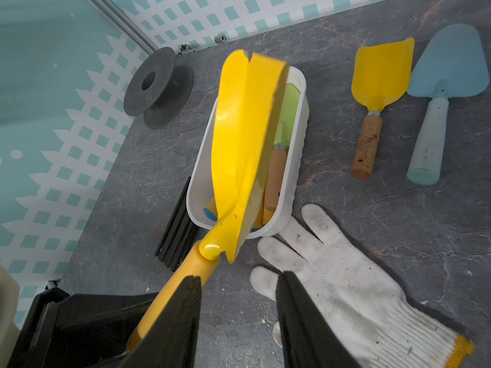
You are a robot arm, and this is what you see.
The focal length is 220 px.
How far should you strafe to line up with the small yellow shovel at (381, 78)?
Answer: 0.196 meters to the right
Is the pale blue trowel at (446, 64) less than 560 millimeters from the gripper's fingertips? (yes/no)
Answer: yes
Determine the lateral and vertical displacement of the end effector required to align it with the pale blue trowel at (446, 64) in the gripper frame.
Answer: 0.251 meters to the right, 0.075 meters up
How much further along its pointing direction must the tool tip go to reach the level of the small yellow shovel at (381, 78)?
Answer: approximately 0.261 meters
